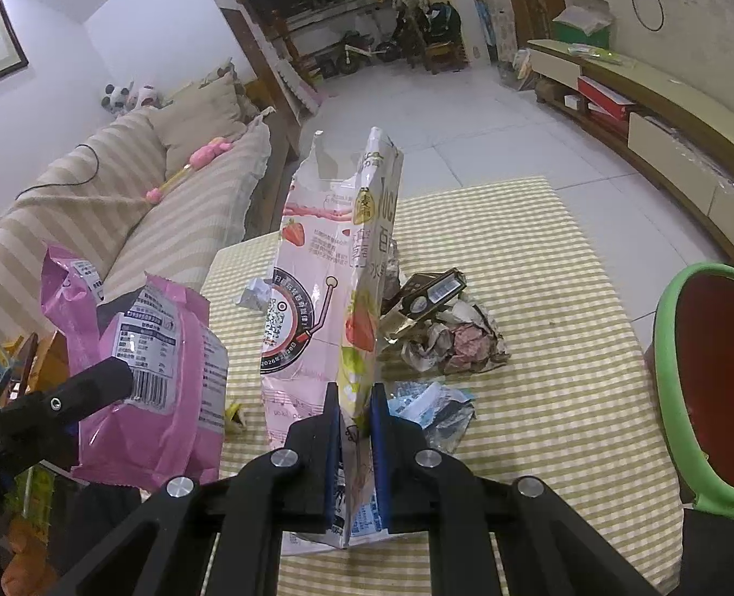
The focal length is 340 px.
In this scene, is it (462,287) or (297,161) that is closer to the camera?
(462,287)

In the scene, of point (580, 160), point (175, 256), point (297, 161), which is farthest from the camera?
point (297, 161)

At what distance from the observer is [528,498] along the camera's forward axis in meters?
0.058

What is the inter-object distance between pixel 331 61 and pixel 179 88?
8.846 ft

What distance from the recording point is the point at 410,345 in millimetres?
252

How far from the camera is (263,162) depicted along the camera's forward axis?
1169 millimetres

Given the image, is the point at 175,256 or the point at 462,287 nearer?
the point at 462,287

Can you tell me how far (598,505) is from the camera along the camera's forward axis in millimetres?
161

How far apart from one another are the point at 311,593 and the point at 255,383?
217 mm

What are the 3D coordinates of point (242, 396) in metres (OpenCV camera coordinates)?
(-0.130, 0.102, 0.323)

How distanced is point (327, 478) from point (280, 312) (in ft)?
0.232

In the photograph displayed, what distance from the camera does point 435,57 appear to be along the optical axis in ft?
7.641

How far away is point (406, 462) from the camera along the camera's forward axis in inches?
3.01

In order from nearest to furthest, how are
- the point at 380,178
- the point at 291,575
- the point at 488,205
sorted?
the point at 380,178 < the point at 291,575 < the point at 488,205

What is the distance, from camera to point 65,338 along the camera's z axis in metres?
0.109

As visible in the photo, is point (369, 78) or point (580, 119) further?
point (369, 78)

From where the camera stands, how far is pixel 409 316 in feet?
0.785

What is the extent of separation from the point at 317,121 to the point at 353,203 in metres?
2.596

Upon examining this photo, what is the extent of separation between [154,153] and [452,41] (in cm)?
248.2

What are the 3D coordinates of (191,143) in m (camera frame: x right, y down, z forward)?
(-0.799, -0.725, 1.275)

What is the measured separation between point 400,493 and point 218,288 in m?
0.462

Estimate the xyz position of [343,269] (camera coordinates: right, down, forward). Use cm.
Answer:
(-0.9, -1.1, 12.4)

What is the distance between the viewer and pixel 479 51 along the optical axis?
2.232 meters
